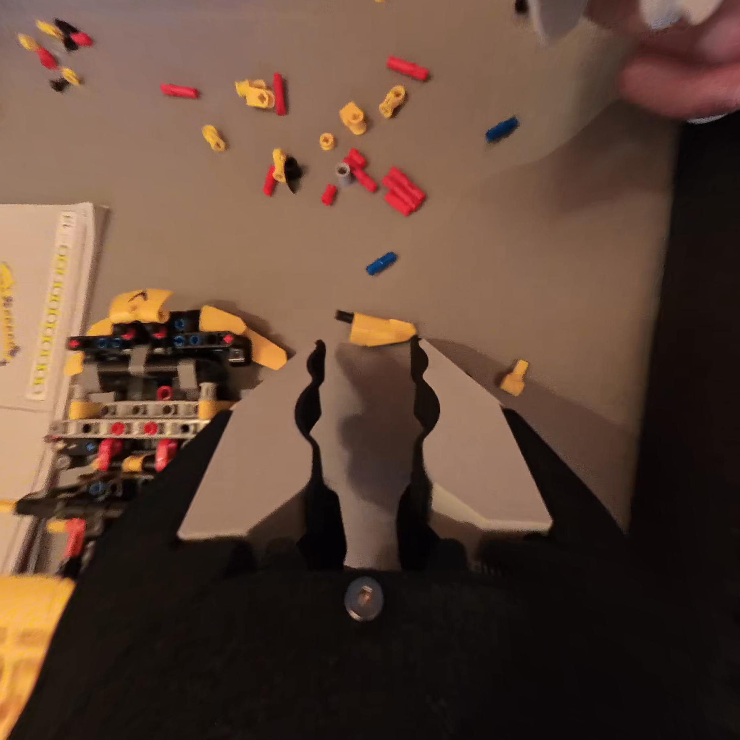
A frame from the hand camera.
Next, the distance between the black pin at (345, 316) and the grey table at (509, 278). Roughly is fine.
About 3 in.
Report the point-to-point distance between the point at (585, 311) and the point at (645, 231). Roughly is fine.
It comes to 2 in.
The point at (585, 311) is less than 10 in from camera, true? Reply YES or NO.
YES
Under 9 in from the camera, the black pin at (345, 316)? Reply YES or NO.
YES
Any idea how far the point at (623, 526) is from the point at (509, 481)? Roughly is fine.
roughly 4 in
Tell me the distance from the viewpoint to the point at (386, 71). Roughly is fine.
Maybe 7 in.
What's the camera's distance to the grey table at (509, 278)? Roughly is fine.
Around 6 in.
